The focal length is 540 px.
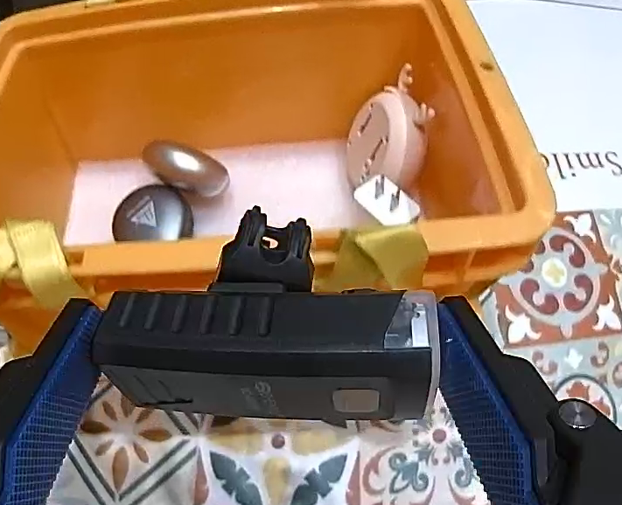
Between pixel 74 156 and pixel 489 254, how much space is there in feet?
1.036

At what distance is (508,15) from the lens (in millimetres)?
495

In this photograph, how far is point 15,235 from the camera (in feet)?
0.632

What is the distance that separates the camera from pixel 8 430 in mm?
71

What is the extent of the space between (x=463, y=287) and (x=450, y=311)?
11.9 cm

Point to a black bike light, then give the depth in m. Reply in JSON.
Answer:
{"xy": [259, 356], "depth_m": 0.099}

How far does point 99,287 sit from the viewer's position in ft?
0.671

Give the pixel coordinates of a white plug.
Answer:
[386, 212]

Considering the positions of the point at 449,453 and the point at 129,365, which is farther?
the point at 449,453

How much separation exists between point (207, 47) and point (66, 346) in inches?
10.42

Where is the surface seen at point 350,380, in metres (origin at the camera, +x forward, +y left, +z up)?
(0.099, -0.007, -0.024)

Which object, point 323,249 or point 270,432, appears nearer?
point 323,249

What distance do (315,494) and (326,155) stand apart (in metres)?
0.234

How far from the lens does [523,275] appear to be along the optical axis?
34.9 cm

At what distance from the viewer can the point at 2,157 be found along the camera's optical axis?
27.8cm

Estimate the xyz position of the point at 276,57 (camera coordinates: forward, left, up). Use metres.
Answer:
(0.325, 0.021, 0.123)

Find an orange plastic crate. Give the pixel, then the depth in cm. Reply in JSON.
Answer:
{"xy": [49, 107], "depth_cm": 33.8}

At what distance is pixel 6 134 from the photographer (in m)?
0.284

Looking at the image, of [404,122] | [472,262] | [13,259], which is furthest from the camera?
[404,122]

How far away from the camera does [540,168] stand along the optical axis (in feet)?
0.694
